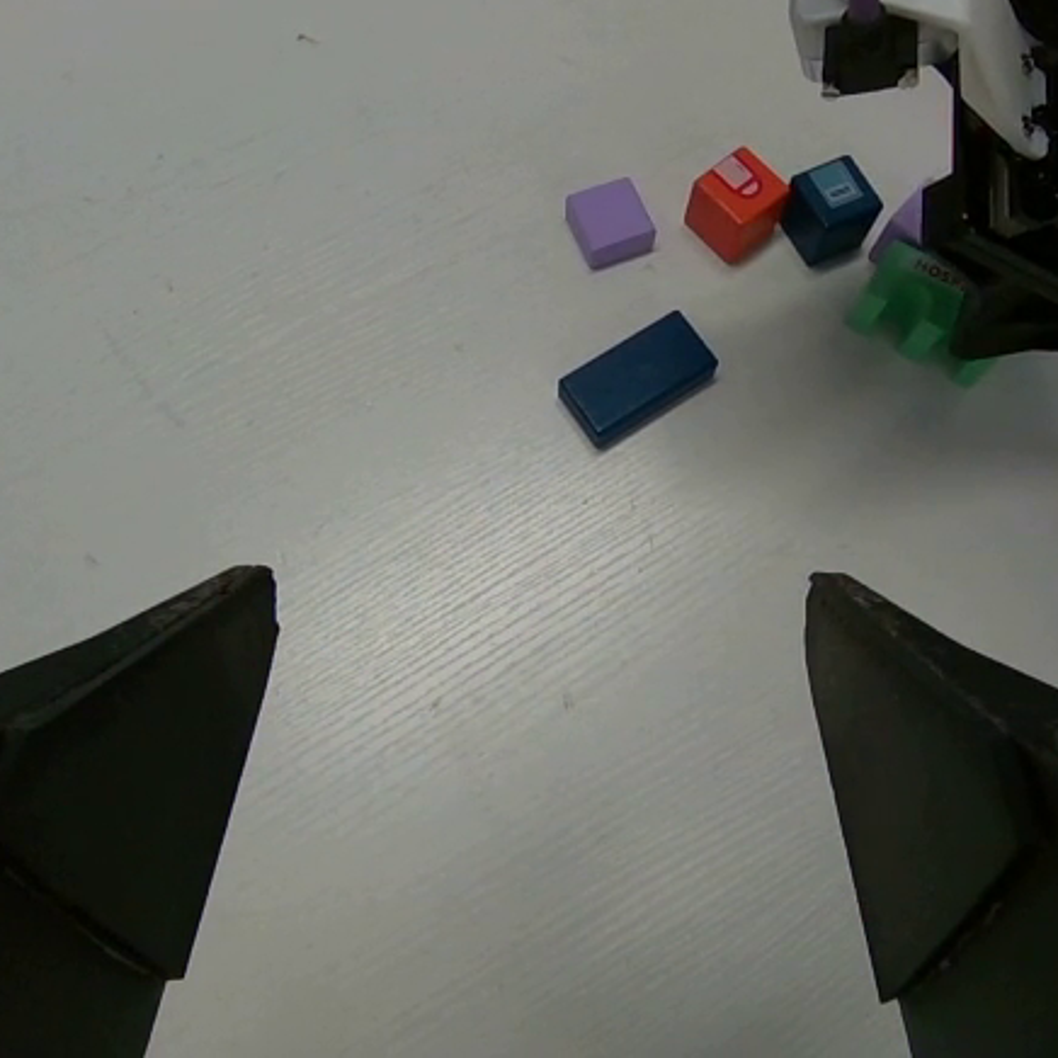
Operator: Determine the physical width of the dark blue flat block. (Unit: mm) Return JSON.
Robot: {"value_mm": 32}
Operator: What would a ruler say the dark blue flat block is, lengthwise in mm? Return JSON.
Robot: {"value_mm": 62}
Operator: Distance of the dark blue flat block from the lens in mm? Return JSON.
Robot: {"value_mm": 383}
